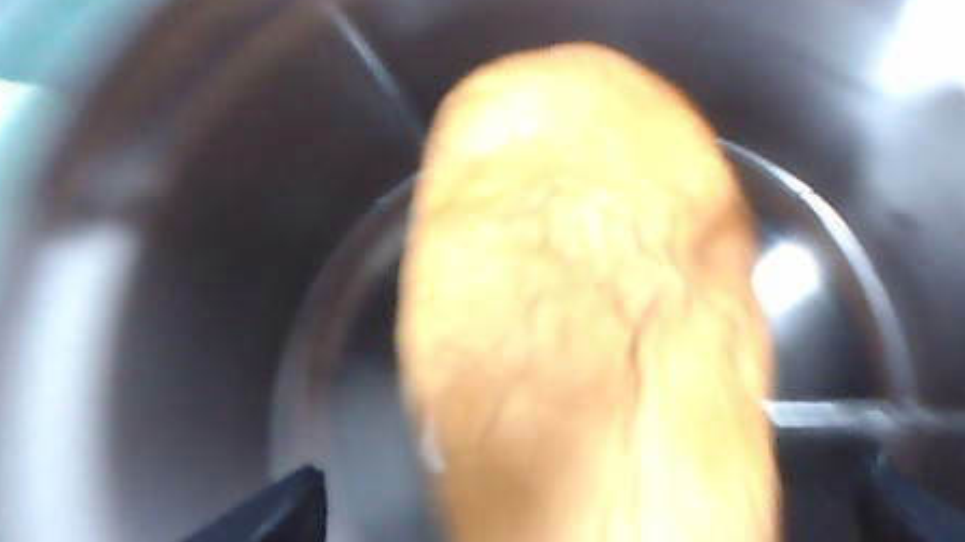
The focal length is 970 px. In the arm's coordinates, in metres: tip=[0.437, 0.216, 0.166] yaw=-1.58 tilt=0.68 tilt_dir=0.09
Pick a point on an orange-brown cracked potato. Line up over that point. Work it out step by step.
Orange-brown cracked potato: at (592, 374)
Going straight down, the gripper lands at: (597, 496)
Error right in the image ≈ 0.000 m
Error up in the image ≈ 0.015 m
Image right, in the arm's axes = (cos(yaw), sin(yaw)) = (cos(-1.58), sin(-1.58)) = (-0.009, -1.000)
Image up, in the arm's axes = (-sin(yaw), cos(yaw)) = (1.000, -0.009)
Move = error right × image right + error up × image up = 0.000 × (-0.009, -1.000) + 0.015 × (1.000, -0.009) = (0.015, 0.000) m
Target = tip + move = (0.437, 0.216) + (0.015, 0.000) = (0.452, 0.216) m
Distance to move = √(0.015² + 0.000²) = 0.015 m
Lined up before moving (within 0.02 m)? 0.015 < 0.02, so yes
